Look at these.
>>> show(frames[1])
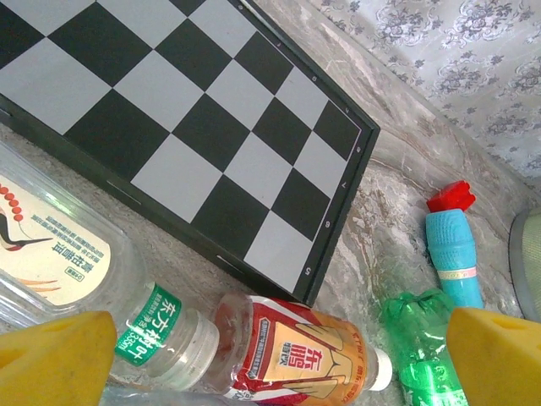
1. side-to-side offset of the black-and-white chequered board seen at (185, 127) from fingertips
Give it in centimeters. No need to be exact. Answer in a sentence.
Compared with the fingertips, the black-and-white chequered board seen at (185, 127) sits off to the side by 6 cm left.
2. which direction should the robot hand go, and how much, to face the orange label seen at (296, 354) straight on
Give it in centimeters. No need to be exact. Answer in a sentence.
To aim the arm at the orange label seen at (296, 354), jog it 1 cm right and 9 cm down.
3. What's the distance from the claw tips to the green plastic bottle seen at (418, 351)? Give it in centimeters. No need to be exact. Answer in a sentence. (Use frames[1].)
From the fingertips, the distance to the green plastic bottle seen at (418, 351) comes to 23 cm.
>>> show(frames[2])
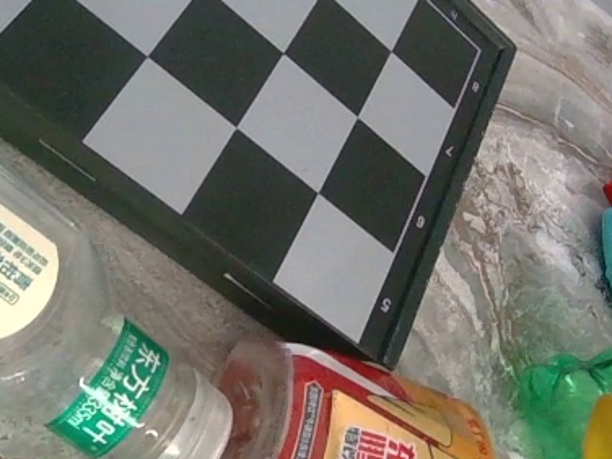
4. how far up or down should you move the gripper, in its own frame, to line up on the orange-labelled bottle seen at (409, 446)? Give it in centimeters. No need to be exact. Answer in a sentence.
The gripper-frame vertical offset from the gripper line to the orange-labelled bottle seen at (409, 446) comes out to 9 cm down.
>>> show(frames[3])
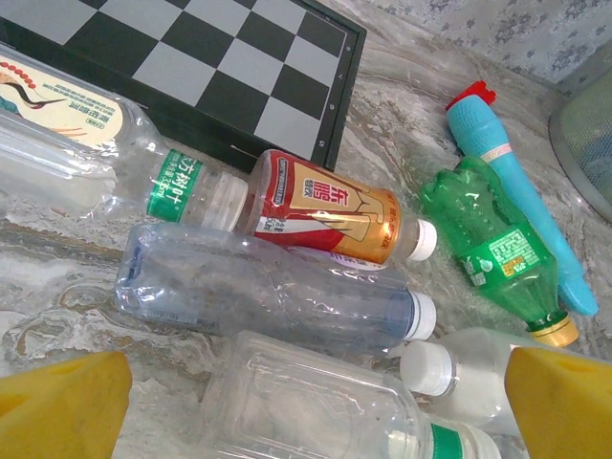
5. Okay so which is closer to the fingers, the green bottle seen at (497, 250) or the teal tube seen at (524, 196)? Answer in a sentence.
Of the green bottle seen at (497, 250) and the teal tube seen at (524, 196), the one closer to the gripper's fingertips is the green bottle.
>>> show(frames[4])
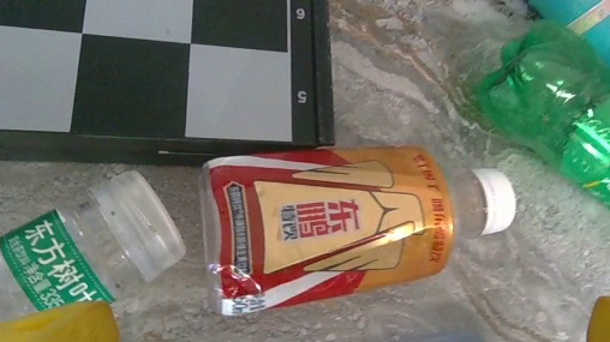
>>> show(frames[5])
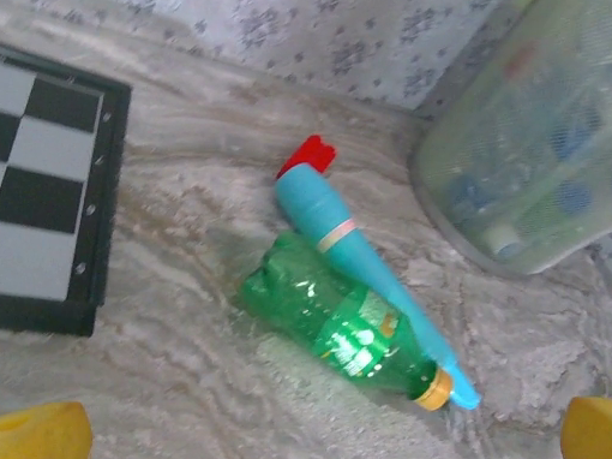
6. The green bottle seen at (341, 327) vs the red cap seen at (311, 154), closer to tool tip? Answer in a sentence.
Considering the green bottle seen at (341, 327) and the red cap seen at (311, 154), the one nearest the gripper tips turns out to be the green bottle.
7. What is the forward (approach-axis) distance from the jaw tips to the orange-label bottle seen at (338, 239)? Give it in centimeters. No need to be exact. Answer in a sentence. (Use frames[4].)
In the gripper's forward direction, the gap from the tips to the orange-label bottle seen at (338, 239) measures 7 cm.
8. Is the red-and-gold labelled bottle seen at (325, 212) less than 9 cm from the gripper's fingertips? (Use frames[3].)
Nope.
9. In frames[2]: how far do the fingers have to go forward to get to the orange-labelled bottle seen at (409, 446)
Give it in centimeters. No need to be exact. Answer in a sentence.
The gripper's remaining advance to be level with the orange-labelled bottle seen at (409, 446) is 9 cm.
